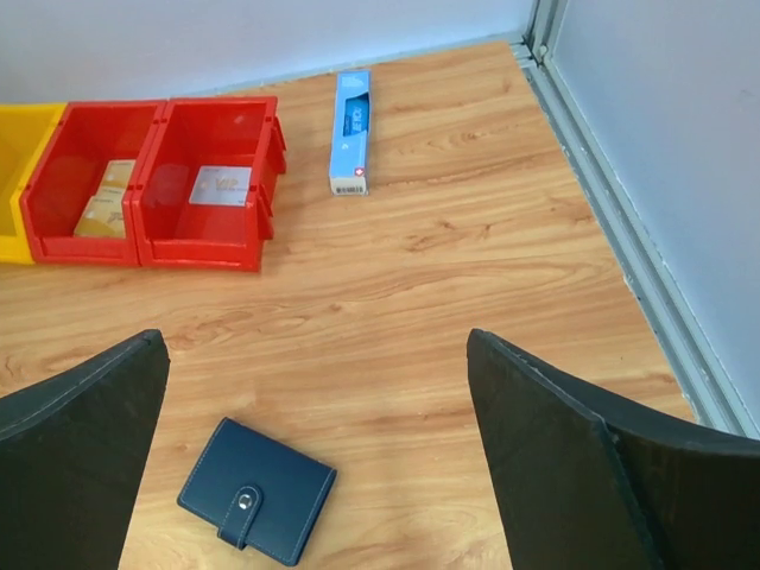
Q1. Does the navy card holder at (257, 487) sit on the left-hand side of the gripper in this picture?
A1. yes

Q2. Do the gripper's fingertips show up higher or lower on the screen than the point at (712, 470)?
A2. higher

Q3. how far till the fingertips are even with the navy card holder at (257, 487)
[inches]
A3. 1.8in

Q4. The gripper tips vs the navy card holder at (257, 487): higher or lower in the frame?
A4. higher

